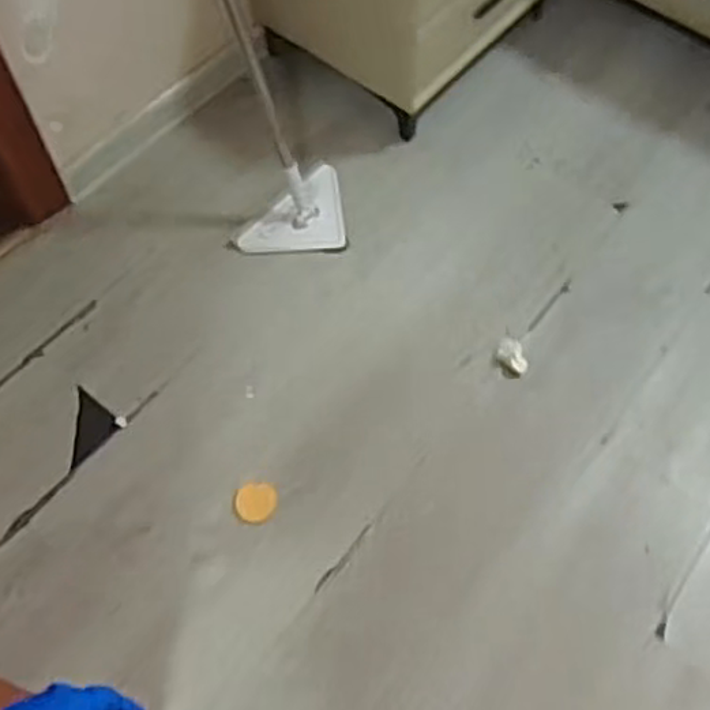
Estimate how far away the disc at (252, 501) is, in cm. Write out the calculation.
Endpoints: (232, 503), (277, 503)
Actual size ≈ 6.6 cm
Size in pixels = 277 - 232 = 45 px
Focal length ≈ 870 px
Distance = focal length × actual size / size in pixels = 870 × 6.6 / 45 = 127.6 cm
